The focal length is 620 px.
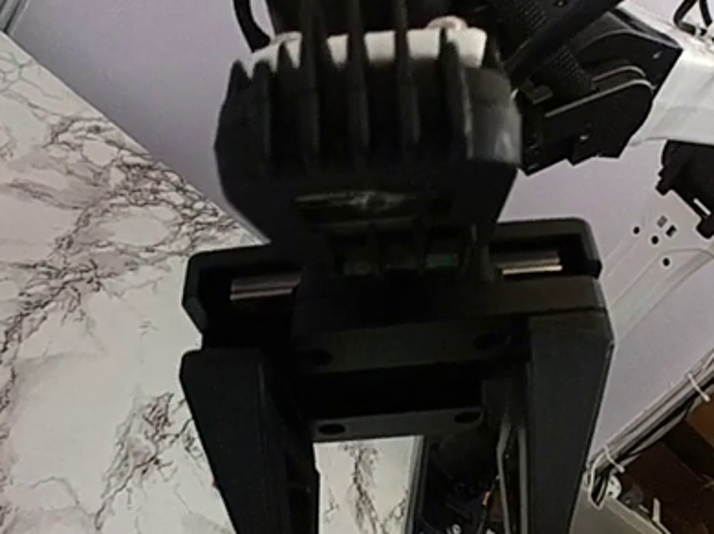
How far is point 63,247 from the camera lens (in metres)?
0.47

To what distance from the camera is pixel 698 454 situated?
199.4 centimetres

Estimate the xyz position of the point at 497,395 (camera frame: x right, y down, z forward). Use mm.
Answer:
(38, 35, 162)

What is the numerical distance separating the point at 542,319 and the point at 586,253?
0.02m

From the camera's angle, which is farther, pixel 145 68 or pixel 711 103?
pixel 145 68

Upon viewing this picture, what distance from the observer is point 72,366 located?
0.39m

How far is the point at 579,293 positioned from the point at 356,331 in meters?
0.05

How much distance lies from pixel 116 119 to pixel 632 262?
0.62 metres

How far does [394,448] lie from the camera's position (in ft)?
1.81

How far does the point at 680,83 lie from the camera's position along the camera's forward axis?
0.24 m

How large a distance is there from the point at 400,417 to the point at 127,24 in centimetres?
69.9

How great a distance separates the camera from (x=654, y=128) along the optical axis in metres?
0.26

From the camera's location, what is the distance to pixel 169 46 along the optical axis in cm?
69.6

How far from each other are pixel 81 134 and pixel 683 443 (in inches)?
85.83

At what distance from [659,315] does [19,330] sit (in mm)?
681

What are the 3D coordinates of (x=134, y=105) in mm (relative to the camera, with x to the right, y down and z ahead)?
(-279, -204, 727)

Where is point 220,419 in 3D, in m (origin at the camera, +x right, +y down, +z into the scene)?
(-0.030, 0.032, 0.129)

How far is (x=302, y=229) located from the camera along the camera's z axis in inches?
3.93

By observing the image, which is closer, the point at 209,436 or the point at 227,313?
the point at 209,436

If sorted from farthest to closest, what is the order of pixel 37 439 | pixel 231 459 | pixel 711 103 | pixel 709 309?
pixel 709 309, pixel 37 439, pixel 711 103, pixel 231 459

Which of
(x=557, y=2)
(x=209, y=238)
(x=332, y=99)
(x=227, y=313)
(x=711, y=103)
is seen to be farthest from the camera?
(x=209, y=238)

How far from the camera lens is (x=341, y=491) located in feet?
1.52

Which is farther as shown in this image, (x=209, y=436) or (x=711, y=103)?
(x=711, y=103)
